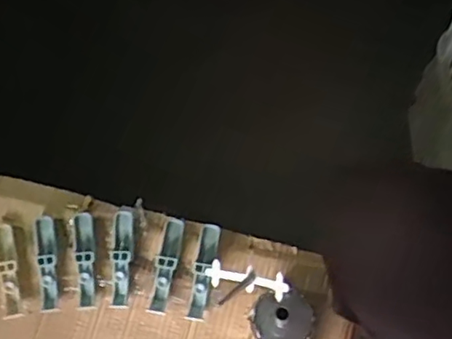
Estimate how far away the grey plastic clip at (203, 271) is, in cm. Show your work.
Edges: (211, 225), (197, 319)
Actual size ≈ 10.2 cm
Apparent size = √((211 − 197)² + (319 − 225)²) = 95 px
Focal length ≈ 580 px
Distance from the camera = focal length × actual size ÷ apparent size = 580 × 10.2 ÷ 95 = 62.3 cm
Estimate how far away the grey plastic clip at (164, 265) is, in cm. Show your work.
Edges: (178, 219), (155, 312)
Actual size ≈ 10.3 cm
Apparent size = √((178 − 155)² + (312 − 219)²) = 96 px
Distance from the camera = focal length × actual size ÷ apparent size = 580 × 10.3 ÷ 96 = 62.2 cm
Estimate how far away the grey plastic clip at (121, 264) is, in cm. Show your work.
Edges: (128, 209), (116, 307)
Actual size ≈ 10.6 cm
Apparent size = √((128 − 116)² + (307 − 209)²) = 99 px
Distance from the camera = focal length × actual size ÷ apparent size = 580 × 10.6 ÷ 99 = 62.1 cm
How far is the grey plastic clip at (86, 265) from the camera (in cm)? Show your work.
Edges: (84, 212), (86, 307)
Actual size ≈ 10.3 cm
Apparent size = √((86 − 84)² + (307 − 212)²) = 95 px
Distance from the camera = focal length × actual size ÷ apparent size = 580 × 10.3 ÷ 95 = 62.9 cm
